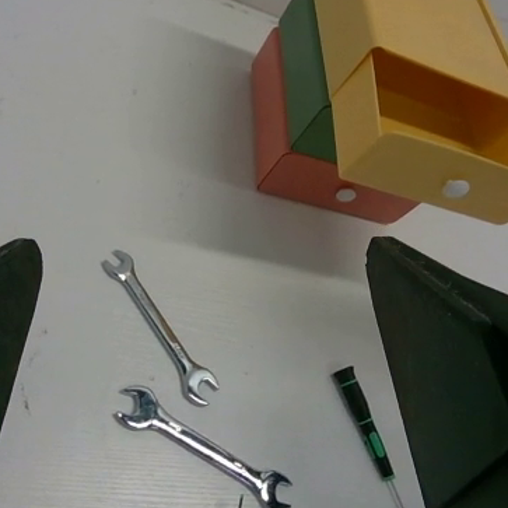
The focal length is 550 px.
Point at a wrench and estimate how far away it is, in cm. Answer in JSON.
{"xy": [193, 375], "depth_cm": 44.5}
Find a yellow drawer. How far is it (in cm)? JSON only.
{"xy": [407, 116], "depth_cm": 49.2}
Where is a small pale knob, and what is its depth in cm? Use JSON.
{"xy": [458, 188], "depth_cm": 44.3}
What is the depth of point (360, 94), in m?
0.440
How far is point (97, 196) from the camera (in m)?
0.507
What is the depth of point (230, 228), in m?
0.550
